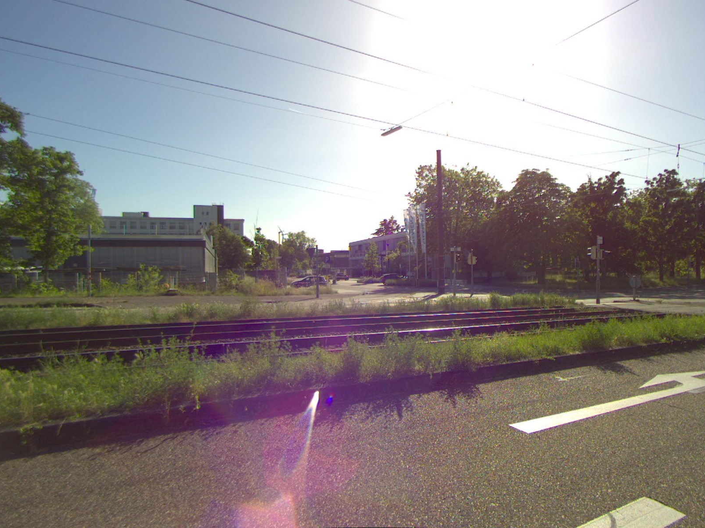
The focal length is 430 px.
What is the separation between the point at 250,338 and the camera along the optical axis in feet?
29.8

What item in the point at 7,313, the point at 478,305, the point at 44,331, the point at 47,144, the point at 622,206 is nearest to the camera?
the point at 44,331

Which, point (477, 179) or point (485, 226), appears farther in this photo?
point (477, 179)

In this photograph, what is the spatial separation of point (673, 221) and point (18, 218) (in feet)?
199

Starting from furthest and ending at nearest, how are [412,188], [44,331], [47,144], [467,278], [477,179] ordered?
1. [412,188]
2. [477,179]
3. [467,278]
4. [47,144]
5. [44,331]

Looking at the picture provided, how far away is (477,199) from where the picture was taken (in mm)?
59828

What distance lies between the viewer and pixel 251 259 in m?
32.5

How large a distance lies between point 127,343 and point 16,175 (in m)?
19.6

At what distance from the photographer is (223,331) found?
9.68 m

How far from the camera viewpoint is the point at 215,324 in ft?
36.1

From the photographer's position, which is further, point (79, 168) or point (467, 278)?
point (467, 278)

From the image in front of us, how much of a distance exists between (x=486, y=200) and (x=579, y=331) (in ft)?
175

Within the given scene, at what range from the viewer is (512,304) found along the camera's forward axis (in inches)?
675

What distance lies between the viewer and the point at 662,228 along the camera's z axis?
179ft

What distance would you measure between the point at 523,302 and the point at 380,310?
7.10m

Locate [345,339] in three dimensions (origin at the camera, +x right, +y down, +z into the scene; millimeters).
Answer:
(-145, 1549, 9286)

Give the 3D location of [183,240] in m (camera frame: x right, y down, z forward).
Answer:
(-16.87, -2.29, 44.56)

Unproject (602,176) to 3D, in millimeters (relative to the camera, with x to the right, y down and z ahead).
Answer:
(27429, -9239, 46157)

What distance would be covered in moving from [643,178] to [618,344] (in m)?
56.5

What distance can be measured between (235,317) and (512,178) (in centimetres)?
4374

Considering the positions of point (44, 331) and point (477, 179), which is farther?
point (477, 179)

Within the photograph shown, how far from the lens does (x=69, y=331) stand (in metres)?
9.71

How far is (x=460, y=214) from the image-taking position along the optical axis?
62.3m
